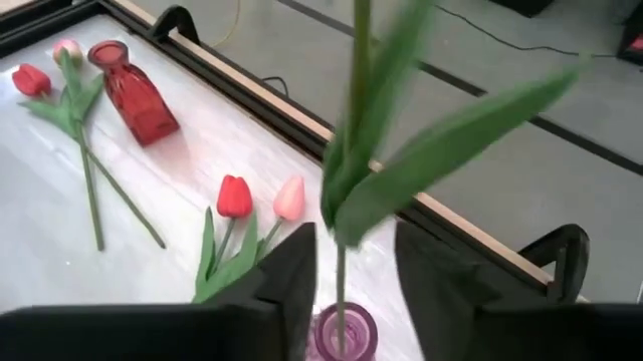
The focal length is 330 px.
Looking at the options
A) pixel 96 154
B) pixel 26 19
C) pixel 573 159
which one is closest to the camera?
pixel 96 154

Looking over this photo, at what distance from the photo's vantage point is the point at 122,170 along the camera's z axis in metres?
0.371

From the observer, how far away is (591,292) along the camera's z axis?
1.150 m

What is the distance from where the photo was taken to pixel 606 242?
125.6cm

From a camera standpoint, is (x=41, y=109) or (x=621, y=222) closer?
(x=41, y=109)

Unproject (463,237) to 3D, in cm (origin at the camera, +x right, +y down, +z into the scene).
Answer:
(13.9, 5.6, 32.7)

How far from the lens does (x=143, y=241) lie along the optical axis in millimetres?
328

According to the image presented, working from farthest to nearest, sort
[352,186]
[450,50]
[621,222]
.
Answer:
1. [450,50]
2. [621,222]
3. [352,186]

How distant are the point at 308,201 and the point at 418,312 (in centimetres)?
27.8

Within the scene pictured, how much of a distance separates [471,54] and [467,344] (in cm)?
213.2

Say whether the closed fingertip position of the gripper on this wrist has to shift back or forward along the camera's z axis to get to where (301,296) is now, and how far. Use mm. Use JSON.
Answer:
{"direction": "back", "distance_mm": 33}

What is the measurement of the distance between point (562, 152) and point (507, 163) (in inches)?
11.32

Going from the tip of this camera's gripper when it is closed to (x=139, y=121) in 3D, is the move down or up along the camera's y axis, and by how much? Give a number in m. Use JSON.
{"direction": "up", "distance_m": 0.087}

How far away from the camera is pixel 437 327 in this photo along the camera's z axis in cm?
7.4

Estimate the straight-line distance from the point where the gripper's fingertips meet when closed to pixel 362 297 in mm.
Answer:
218

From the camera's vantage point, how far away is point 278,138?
404mm

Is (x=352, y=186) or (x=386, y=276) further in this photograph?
(x=386, y=276)

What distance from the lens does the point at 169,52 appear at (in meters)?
0.469

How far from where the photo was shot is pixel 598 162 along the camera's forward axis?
1464 millimetres

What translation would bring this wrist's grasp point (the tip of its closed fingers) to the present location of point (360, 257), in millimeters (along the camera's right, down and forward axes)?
(24, 57, 218)

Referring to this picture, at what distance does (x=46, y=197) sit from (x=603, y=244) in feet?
5.464

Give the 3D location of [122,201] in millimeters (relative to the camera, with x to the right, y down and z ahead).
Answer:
(-222, 21, 351)

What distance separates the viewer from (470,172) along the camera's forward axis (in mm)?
1415

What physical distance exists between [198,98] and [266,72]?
135.8 cm

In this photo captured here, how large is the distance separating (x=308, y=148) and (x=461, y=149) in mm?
294

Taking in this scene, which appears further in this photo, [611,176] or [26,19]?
[611,176]

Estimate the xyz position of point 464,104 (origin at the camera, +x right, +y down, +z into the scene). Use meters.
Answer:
(0.691, -0.383, 1.611)
